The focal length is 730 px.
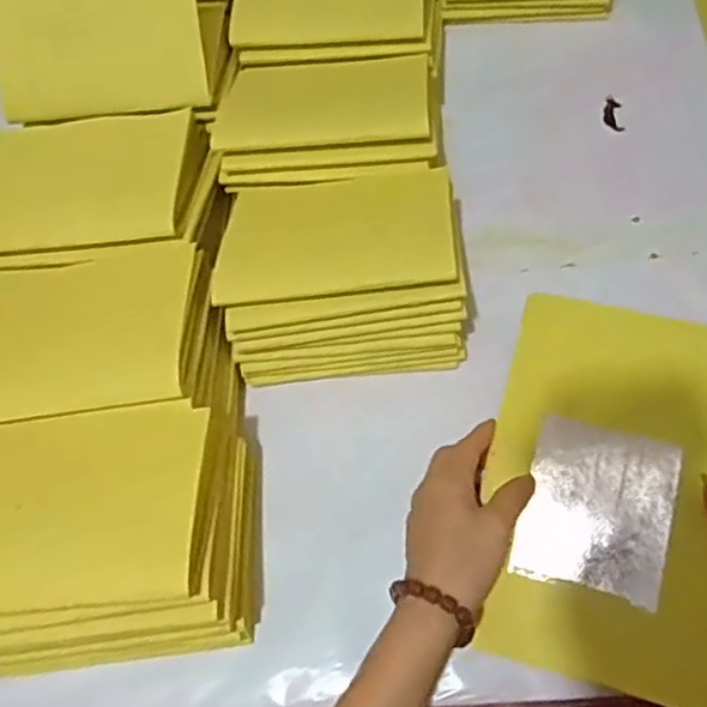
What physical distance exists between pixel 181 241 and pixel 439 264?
0.181 m

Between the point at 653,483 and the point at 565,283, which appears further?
the point at 565,283

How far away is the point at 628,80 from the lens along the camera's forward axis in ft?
2.141

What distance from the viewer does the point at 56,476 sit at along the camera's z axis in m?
0.454

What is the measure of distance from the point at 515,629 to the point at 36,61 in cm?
53.2

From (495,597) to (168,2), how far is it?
475 mm

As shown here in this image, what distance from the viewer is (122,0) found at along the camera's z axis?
1.781 feet

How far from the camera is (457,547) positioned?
41.1cm

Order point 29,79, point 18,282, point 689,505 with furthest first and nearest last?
point 29,79 → point 18,282 → point 689,505

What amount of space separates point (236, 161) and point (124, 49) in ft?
0.403

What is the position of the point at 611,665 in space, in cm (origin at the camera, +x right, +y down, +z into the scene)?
(15.2, 18.1, 43.7)

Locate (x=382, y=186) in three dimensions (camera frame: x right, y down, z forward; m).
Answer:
(0.021, -0.119, 0.508)

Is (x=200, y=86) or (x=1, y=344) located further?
(x=200, y=86)

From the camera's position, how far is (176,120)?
54.7 cm

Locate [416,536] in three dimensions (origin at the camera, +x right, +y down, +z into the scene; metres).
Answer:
(0.038, 0.107, 0.446)

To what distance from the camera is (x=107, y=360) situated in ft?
1.574

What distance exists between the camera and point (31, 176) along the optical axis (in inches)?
21.57

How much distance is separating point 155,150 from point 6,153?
10.5cm

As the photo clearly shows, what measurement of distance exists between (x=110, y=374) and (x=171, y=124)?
7.77 inches

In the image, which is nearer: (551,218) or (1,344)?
(1,344)

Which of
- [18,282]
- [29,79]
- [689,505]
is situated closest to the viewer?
[689,505]

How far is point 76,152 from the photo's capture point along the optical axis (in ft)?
1.797

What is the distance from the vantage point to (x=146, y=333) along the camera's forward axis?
0.484m
